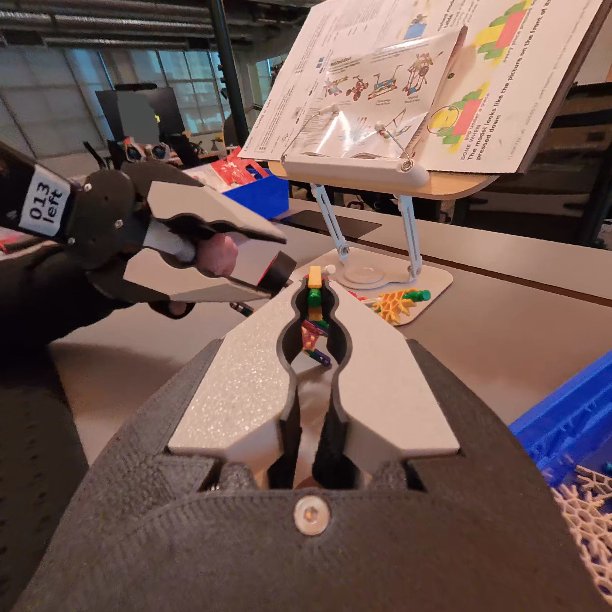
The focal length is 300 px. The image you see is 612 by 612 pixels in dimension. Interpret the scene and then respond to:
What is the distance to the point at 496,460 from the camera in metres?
0.06

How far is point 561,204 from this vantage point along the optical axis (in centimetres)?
112.5

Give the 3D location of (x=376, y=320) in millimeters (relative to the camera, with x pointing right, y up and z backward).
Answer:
(25, -5, -103)

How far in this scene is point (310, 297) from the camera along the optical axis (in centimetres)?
12.9

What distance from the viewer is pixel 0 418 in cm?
29.0

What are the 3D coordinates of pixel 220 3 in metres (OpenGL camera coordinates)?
(-0.271, 0.966, -0.977)

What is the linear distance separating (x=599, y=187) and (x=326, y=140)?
1.22 m

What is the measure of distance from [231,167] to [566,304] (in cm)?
82.7

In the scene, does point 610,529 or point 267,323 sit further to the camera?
point 610,529

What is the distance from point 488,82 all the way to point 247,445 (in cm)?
35.9

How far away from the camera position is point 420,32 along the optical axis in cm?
33.9

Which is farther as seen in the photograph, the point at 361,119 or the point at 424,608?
the point at 361,119

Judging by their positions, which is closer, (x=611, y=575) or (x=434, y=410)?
(x=434, y=410)

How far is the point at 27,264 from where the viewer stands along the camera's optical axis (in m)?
0.33

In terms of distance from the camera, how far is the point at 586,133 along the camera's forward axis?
94.5 cm

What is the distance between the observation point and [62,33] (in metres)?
5.04

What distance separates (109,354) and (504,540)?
44.2cm

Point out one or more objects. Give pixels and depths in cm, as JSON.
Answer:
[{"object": "blue bin", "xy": [591, 408], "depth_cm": 16.5}]
